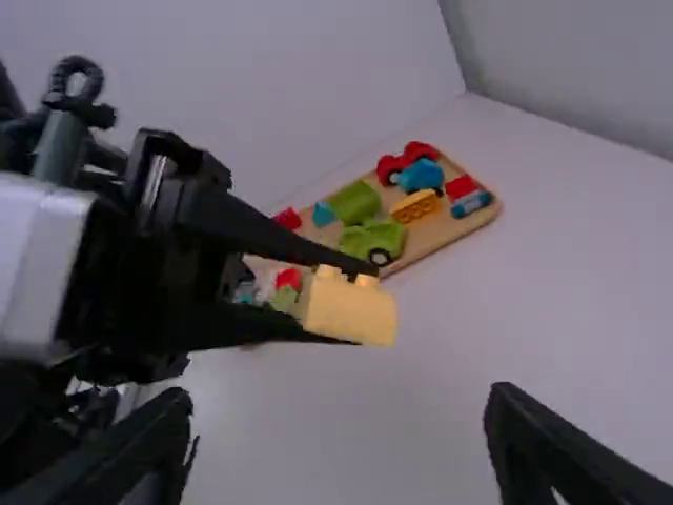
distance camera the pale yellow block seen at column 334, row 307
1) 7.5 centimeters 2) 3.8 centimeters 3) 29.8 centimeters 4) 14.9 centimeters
4) 14.9 centimeters
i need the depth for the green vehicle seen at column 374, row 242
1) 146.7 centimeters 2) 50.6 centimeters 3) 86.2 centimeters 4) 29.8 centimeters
2) 50.6 centimeters
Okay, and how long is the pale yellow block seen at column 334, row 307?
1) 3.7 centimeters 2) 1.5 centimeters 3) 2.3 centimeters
1) 3.7 centimeters
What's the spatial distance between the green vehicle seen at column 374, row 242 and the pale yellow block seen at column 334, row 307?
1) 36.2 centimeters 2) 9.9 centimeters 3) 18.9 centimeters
1) 36.2 centimeters
